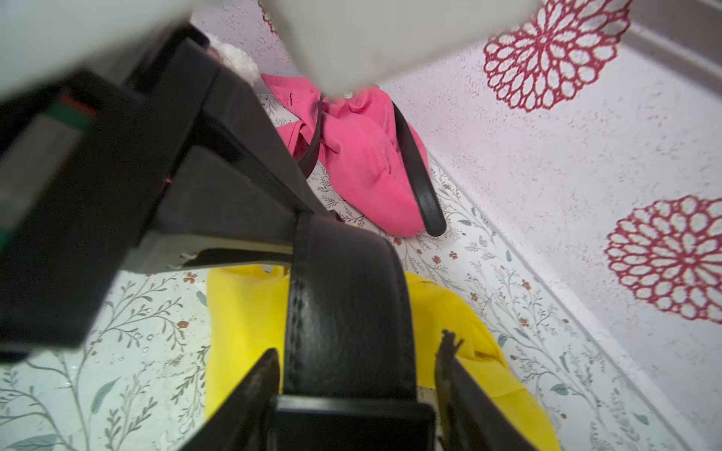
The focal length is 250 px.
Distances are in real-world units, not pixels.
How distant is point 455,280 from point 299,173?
0.404m

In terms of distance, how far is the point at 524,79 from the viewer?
0.469 metres

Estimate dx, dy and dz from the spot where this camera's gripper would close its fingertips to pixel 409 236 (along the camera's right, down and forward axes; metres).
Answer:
(0.091, -0.025, 0.352)

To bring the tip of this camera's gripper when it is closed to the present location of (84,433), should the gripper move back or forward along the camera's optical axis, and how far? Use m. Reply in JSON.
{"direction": "forward", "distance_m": 0.129}

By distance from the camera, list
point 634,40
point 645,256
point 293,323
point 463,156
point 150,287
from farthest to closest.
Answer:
point 463,156
point 645,256
point 634,40
point 150,287
point 293,323

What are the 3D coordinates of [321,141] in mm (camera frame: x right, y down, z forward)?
(-66, -132, 453)

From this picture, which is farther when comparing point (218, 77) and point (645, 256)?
point (645, 256)

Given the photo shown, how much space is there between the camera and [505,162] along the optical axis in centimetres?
52.9

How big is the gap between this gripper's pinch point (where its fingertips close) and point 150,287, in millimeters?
327

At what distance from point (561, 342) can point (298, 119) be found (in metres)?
0.634

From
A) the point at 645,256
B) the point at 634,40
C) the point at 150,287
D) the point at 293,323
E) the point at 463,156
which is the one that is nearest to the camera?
the point at 293,323

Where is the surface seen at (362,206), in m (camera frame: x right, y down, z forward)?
(0.008, -0.022, 0.429)

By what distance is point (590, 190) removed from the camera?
0.429 meters

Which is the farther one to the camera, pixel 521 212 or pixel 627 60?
pixel 521 212

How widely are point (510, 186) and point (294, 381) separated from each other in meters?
0.587

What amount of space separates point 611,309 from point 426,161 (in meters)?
0.413

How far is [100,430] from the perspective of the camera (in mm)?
228

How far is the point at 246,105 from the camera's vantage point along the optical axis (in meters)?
0.076

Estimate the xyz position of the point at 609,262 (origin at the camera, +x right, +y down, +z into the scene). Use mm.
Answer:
(430, 67, 431)

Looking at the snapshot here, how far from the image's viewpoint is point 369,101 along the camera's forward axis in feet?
1.853

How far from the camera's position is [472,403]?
60 mm

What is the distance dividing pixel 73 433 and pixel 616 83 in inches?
29.58

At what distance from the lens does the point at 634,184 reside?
38.6 cm

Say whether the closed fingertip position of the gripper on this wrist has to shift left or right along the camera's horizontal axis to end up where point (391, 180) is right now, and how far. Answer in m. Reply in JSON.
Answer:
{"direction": "right", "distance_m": 0.058}

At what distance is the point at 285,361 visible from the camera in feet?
0.212

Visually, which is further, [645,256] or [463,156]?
[463,156]

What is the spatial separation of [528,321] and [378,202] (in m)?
0.315
